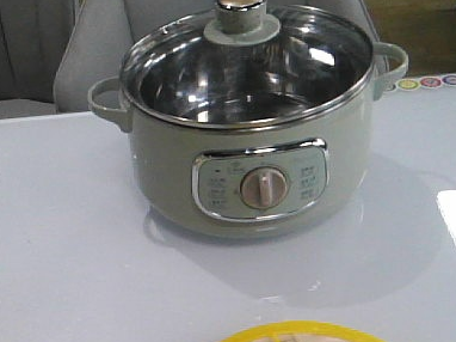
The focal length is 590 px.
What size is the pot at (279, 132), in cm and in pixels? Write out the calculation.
Actual span ≈ 25.3 cm
Opposite edges: (122, 65), (366, 164)
Apparent span = √((366 − 122)² + (164 − 65)²) = 263 px
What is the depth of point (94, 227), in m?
0.63
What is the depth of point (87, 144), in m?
0.75
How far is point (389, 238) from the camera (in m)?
0.57
